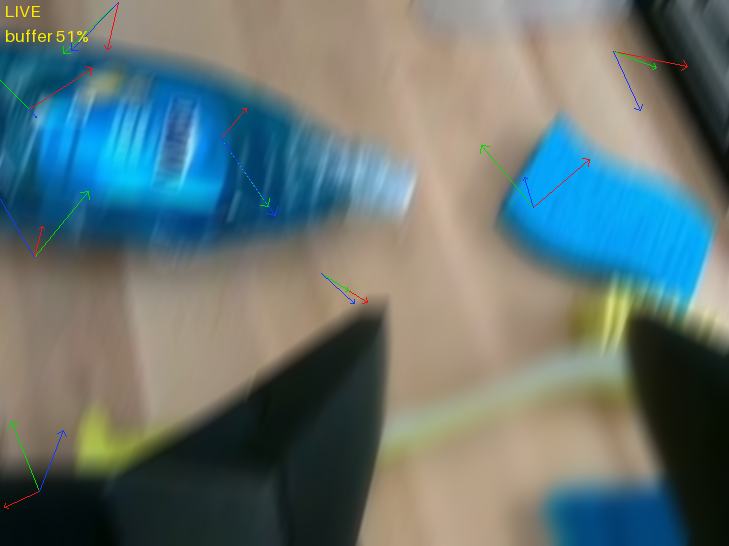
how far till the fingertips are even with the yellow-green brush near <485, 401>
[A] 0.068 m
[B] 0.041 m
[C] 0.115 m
C
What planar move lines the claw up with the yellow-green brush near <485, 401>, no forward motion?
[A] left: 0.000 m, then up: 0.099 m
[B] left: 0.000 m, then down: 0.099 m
B
